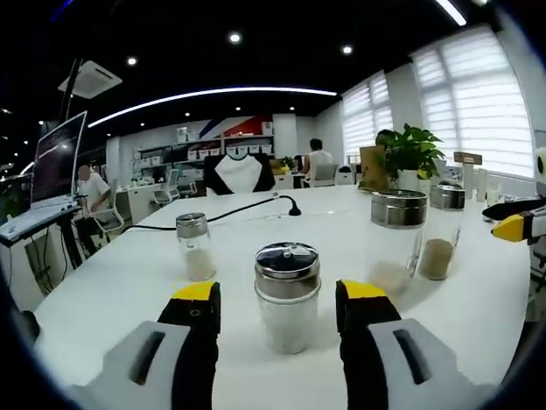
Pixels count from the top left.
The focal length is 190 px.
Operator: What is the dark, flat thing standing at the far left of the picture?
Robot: It is a monitor seen from an angle.
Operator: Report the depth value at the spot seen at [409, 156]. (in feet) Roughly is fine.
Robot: 2 ft
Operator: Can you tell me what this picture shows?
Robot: A gripper with yellow-tipped fingers faces a clear jar with a metal lid on a white table, with more jars, a plant and people in an office around it.
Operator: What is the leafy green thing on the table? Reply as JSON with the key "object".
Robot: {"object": "plant"}
